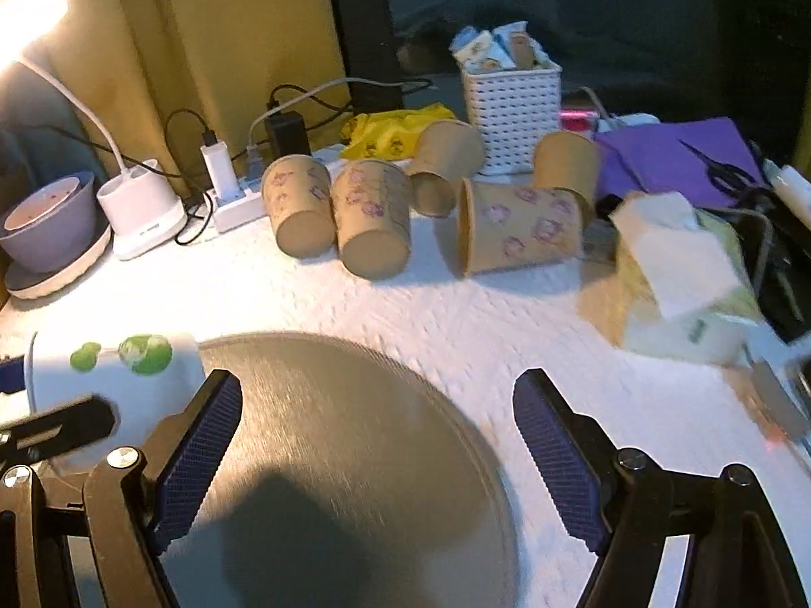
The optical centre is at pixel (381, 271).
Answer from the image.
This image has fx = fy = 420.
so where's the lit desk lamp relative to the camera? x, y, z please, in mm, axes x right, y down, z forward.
[-290, -53, 444]
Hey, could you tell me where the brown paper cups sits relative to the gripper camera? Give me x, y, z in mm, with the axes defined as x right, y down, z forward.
[-7, -32, 302]
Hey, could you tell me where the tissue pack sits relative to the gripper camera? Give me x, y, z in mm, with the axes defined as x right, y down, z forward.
[170, 10, 189]
